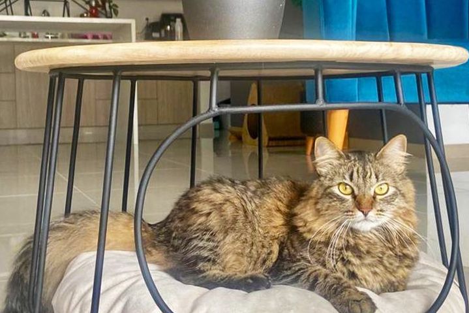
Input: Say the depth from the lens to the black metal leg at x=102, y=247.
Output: 1.32m
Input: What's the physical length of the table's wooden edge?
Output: 0.56m
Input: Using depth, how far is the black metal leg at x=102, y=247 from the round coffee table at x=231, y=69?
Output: 0.29m
